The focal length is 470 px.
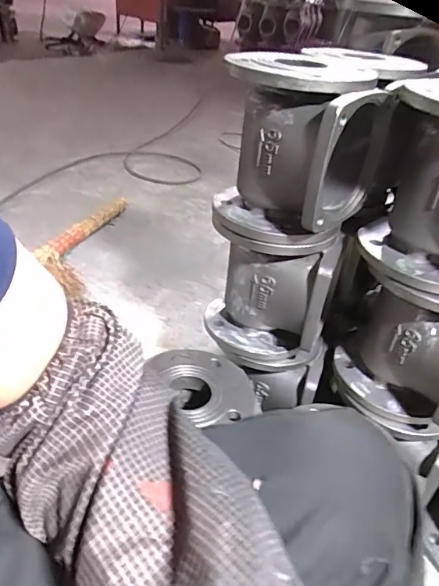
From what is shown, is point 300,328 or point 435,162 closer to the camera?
point 435,162

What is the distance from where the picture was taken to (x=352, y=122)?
50.8 cm

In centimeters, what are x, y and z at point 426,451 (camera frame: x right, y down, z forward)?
(27.9, 21.3, 63.2)

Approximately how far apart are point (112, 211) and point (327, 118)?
1.044 meters

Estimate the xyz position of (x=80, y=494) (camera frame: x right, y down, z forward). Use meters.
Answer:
(-0.064, 0.093, 0.216)

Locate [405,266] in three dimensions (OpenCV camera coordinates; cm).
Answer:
(21.4, -3.0, 54.2)

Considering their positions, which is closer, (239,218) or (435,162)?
(435,162)

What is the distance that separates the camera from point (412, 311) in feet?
1.874

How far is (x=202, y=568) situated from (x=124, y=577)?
0.037 meters

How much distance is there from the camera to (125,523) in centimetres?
20.3

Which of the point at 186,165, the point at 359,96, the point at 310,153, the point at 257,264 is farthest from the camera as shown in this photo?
the point at 186,165

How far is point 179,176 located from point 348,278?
3.831 feet

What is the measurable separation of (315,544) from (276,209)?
41.5 centimetres

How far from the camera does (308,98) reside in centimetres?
49.1

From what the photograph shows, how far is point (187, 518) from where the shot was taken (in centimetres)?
19.3

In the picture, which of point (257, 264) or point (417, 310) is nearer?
point (417, 310)

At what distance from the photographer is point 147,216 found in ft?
4.858

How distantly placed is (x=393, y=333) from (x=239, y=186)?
27.8cm

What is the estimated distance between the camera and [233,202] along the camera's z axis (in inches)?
25.78

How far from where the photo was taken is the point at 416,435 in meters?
0.633

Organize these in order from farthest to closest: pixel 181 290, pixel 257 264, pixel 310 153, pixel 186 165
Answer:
pixel 186 165, pixel 181 290, pixel 257 264, pixel 310 153

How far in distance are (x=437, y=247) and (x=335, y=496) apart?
0.363 metres

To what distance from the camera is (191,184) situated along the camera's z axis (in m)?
1.681
